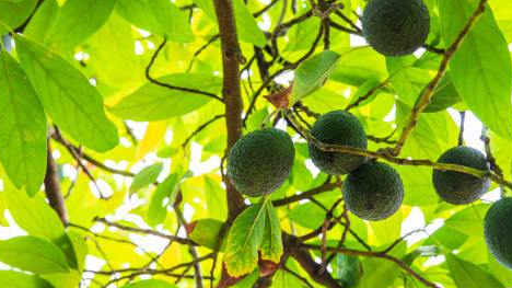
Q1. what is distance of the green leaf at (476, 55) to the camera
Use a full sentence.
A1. As far as I can tell, the green leaf at (476, 55) is 72.5 cm from the camera.

